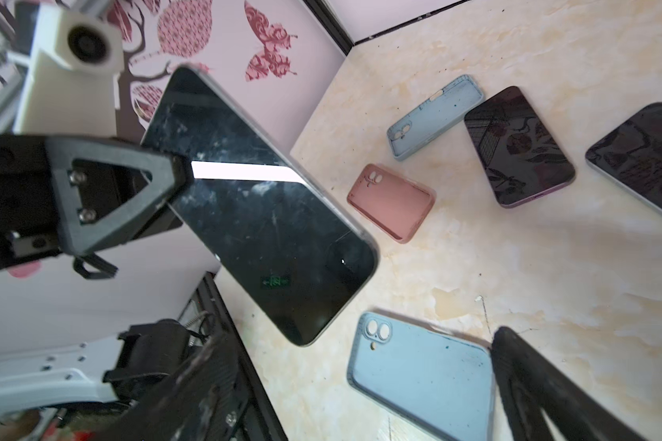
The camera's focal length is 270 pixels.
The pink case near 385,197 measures 7.5 cm across.
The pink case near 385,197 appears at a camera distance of 39.6 cm.
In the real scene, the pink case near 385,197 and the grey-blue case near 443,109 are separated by 15.2 cm, point to point.
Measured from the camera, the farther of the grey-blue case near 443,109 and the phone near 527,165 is the grey-blue case.
